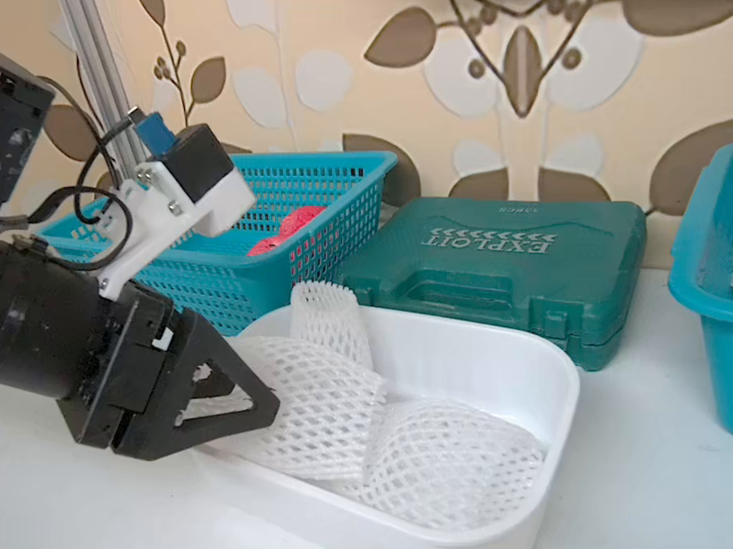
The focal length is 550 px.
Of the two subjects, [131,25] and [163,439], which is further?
[131,25]

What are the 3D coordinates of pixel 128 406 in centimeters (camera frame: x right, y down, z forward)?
(-11.2, 5.8, 24.6)

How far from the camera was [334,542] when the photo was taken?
305 millimetres

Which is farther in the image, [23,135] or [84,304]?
[84,304]

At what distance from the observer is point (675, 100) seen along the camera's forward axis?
1.653 feet

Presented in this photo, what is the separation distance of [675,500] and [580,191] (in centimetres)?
32.4

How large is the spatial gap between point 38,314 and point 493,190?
48.4 centimetres

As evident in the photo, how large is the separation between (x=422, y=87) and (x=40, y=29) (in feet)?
1.761

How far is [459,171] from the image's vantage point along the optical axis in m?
0.621

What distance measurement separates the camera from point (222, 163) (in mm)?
279

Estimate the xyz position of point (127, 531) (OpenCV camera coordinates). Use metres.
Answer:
(-0.164, 0.165, 0.353)

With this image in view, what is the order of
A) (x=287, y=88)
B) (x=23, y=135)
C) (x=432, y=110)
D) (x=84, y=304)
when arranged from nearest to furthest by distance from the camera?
(x=23, y=135) → (x=84, y=304) → (x=432, y=110) → (x=287, y=88)

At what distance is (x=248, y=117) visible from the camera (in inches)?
28.67

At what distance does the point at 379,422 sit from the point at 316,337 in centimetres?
7.4

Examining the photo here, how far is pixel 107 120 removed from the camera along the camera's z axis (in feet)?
2.687

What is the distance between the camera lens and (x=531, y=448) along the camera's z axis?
1.128ft

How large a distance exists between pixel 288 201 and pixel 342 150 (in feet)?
0.298

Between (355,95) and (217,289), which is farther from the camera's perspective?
(355,95)

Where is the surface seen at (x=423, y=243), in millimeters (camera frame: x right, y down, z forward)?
(53, -26, 529)

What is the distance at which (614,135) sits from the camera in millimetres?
536

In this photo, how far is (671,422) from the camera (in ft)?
1.206

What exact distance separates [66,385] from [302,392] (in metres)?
0.149

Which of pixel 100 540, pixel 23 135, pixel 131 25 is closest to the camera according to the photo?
pixel 23 135
